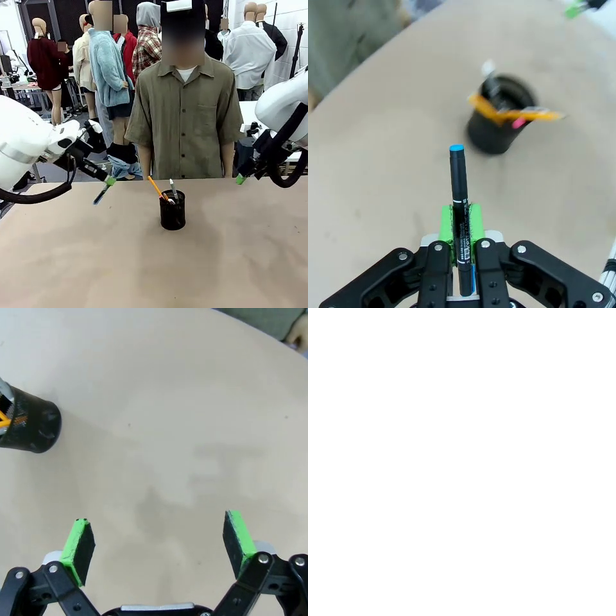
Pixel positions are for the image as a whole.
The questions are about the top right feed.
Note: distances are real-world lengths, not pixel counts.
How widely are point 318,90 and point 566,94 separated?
55.6 centimetres

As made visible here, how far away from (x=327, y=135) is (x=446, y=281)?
348 millimetres

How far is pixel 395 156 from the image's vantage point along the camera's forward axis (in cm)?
34.8

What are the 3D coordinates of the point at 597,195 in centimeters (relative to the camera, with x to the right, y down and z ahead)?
(25.3, 7.6, 37.8)

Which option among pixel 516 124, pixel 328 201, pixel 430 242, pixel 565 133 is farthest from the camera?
pixel 565 133

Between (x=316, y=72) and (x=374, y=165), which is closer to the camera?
(x=374, y=165)

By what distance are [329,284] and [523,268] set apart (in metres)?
0.310

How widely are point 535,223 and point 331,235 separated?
311 millimetres

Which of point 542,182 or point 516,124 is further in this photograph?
point 542,182

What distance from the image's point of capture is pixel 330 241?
11.23 inches

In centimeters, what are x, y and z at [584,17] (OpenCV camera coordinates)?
(40.7, -44.6, 59.5)

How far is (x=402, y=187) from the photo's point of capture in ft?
1.093

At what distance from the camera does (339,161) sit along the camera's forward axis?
1.083ft

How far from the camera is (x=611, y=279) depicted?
0.450 m

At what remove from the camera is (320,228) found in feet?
0.948

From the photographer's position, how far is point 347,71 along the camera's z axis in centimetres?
48.3

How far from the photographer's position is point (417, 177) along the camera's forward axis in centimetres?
34.2
